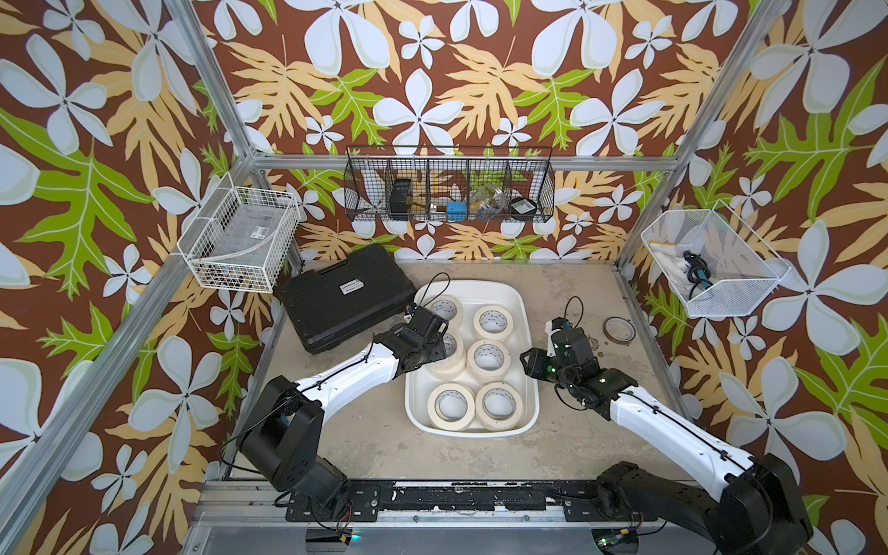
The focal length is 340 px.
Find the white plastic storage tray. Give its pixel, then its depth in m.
(485, 385), 0.868 m
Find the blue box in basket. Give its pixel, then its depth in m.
(457, 210), 0.969 m
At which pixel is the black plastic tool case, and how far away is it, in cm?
(338, 300), 105.1 cm
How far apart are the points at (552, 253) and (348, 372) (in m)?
0.958
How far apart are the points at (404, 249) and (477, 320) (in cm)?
42.4
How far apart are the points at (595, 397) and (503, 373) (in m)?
0.315
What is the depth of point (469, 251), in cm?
125.2
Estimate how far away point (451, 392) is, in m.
0.853
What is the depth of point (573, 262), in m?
1.287
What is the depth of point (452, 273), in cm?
121.0
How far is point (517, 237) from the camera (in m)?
1.200
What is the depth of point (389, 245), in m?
1.229
